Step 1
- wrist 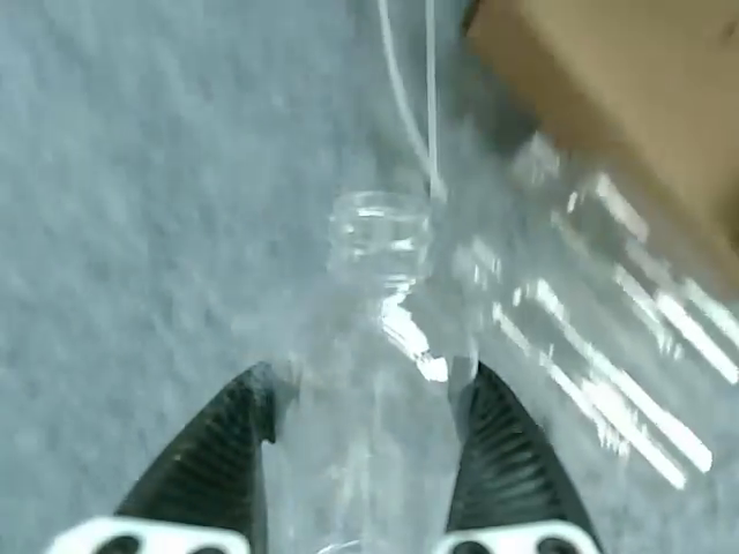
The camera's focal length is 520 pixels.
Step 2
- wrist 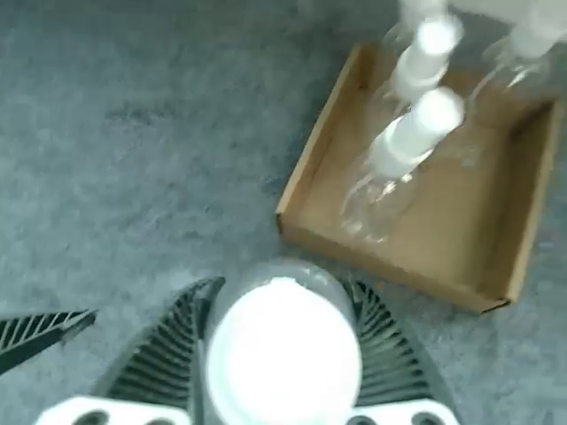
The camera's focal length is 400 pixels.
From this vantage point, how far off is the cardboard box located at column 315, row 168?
approx. 0.304 m

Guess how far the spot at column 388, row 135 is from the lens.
approx. 0.174 m

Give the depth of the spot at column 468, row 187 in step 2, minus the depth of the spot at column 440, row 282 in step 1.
0.091 m

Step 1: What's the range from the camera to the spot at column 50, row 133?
approx. 0.195 m

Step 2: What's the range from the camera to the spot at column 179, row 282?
approx. 0.285 m

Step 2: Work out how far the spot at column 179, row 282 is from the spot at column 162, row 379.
approx. 0.209 m

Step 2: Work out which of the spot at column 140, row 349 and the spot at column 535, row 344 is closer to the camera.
the spot at column 140, row 349

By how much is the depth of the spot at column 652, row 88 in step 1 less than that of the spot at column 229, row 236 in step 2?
0.074 m

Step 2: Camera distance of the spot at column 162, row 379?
approx. 0.084 m

